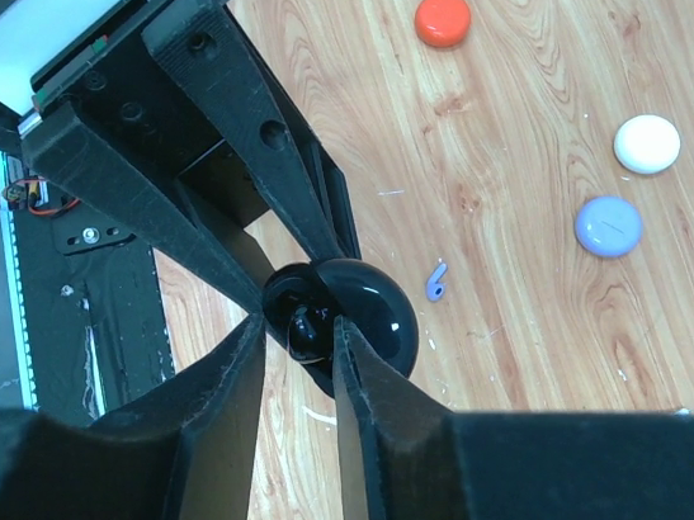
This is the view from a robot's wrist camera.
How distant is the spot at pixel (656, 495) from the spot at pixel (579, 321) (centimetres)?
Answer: 41.7 centimetres
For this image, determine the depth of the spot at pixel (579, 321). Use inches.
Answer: 16.2 inches
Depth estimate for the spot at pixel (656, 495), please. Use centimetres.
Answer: 3.2 centimetres
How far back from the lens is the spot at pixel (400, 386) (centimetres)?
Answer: 9.3 centimetres
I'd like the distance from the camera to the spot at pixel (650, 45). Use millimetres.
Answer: 457 millimetres
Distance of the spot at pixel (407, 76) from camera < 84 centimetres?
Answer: Yes
